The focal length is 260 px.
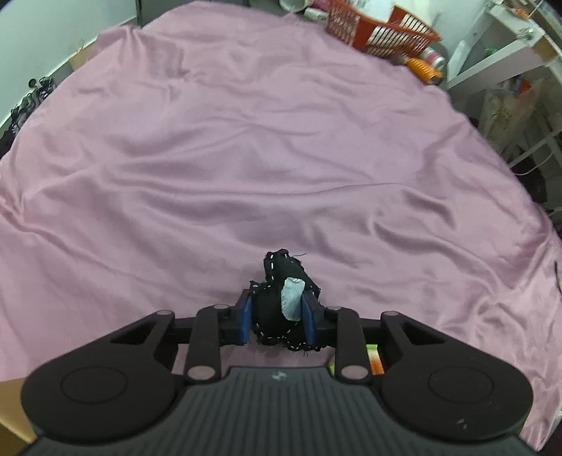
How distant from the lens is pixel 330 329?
0.095 m

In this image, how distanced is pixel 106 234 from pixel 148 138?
0.092m

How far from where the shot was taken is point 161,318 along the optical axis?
8.8cm

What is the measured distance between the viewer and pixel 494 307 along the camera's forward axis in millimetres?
200

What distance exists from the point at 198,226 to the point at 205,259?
0.026 m

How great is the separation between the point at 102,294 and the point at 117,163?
110 mm

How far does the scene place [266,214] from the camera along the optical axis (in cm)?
19.3

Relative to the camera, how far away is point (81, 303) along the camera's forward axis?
15.5 cm

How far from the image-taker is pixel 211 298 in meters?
0.173

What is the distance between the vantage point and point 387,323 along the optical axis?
0.280 ft

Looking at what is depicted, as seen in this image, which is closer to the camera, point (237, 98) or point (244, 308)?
point (244, 308)

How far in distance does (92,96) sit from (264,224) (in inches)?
9.46

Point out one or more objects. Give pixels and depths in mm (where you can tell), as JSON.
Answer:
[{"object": "hamburger", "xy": [374, 359]}, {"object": "white shelf", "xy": [509, 46]}, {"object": "orange-red plastic basket", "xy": [382, 33], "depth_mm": 291}, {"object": "pink sheet", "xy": [245, 158], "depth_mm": 208}, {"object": "black soft toy", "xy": [276, 301], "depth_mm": 142}]

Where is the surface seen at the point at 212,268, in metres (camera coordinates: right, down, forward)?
(-0.046, 0.025, 0.180)

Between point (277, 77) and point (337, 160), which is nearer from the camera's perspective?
point (337, 160)

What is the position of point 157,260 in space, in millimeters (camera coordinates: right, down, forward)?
(-88, 20, 176)

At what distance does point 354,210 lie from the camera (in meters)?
0.207

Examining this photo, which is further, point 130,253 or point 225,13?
point 225,13
